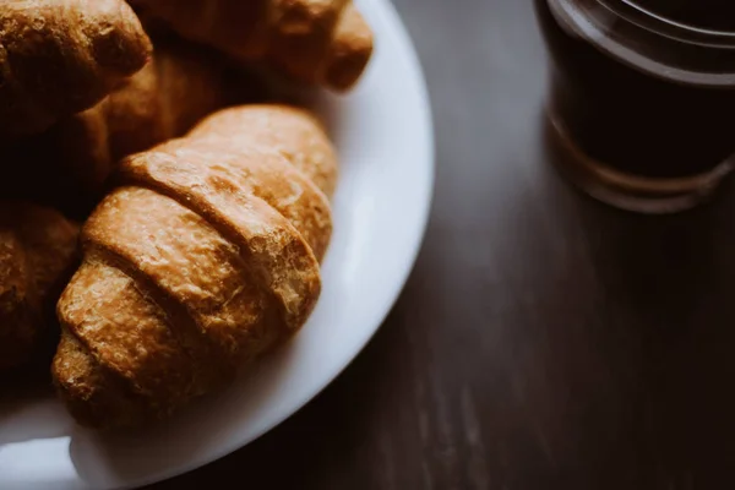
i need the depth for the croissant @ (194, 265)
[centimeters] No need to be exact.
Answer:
About 37 cm.
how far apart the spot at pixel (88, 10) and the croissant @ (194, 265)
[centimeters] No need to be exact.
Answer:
I'd say 8 cm.
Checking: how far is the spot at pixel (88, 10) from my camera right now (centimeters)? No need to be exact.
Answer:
It's roughly 38 cm from the lens.
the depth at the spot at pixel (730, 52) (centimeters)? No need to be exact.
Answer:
Roughly 40 cm from the viewpoint.
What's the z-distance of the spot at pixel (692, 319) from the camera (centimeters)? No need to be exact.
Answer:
Depth: 46 cm.
